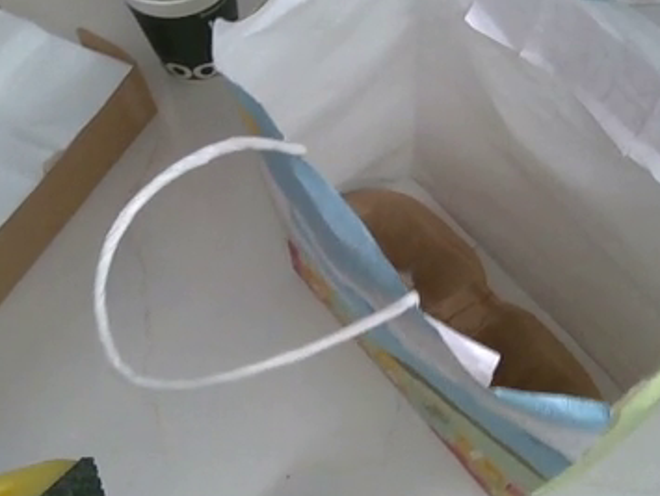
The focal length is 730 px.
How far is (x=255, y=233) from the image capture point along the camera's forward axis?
1.725ft

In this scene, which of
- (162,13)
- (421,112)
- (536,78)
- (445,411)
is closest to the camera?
(536,78)

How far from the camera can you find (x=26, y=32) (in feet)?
1.82

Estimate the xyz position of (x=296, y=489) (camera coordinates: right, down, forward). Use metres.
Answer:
(-0.020, 0.147, 0.454)

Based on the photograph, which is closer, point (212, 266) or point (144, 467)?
point (144, 467)

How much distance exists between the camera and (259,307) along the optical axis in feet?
1.65

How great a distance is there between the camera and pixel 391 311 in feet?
0.73

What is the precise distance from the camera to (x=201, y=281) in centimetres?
51.3

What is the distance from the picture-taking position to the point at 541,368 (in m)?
0.45

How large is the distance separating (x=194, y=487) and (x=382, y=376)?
13.4 cm

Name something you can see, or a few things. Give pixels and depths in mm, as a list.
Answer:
- table [229, 493]: 455 mm
- bag [424, 93]: 416 mm

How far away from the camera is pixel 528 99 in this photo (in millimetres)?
334

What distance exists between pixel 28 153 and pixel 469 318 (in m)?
0.31

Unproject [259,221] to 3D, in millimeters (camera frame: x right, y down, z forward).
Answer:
(-50, -19, 529)

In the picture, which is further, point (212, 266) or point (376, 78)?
point (212, 266)

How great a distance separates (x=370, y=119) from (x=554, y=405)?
0.825ft

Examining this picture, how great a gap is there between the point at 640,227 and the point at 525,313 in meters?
0.15

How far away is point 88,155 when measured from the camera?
0.52 meters
